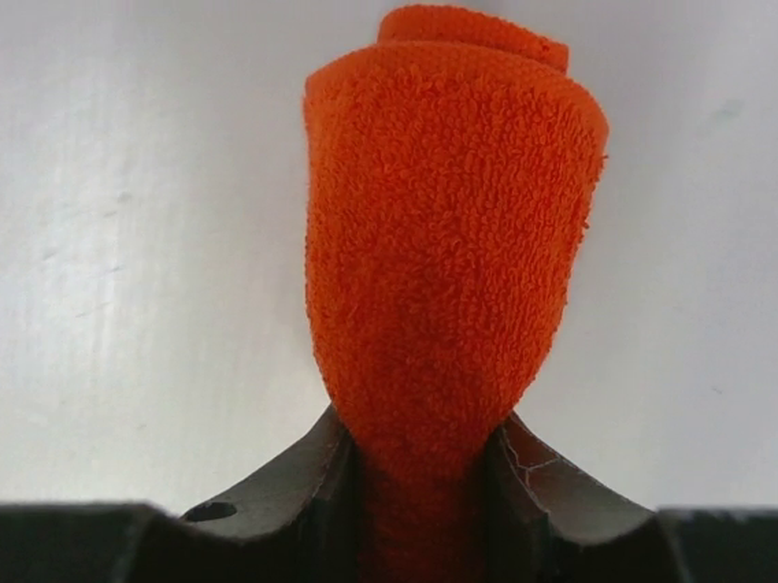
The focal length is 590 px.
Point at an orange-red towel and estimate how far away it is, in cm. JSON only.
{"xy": [458, 133], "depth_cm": 9.3}
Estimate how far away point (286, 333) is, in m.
0.207
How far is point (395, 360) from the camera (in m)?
0.100
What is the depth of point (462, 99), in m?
0.092
